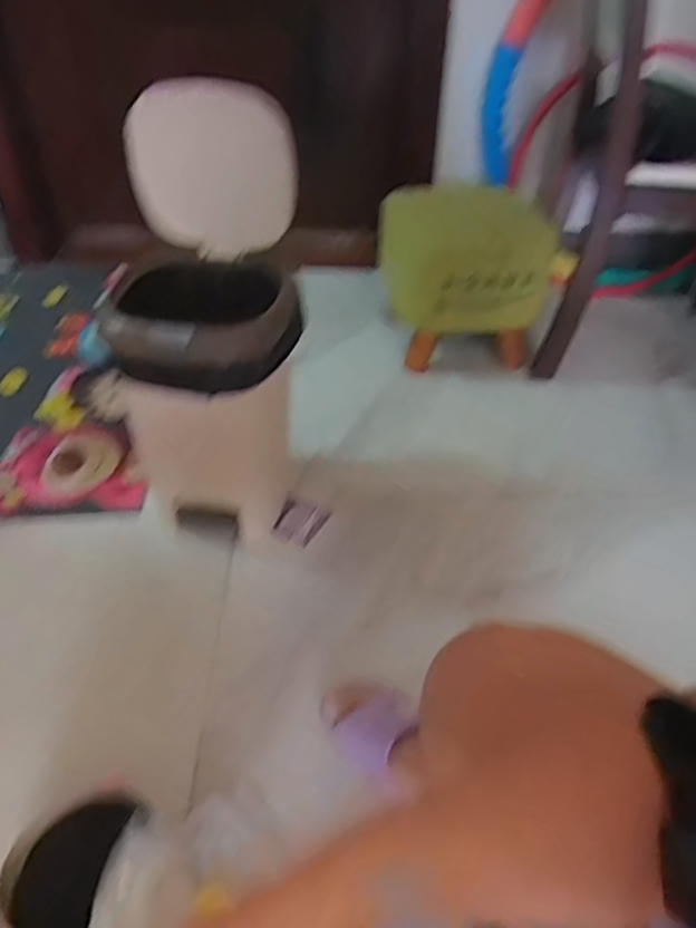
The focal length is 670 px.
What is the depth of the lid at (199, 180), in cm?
84.8
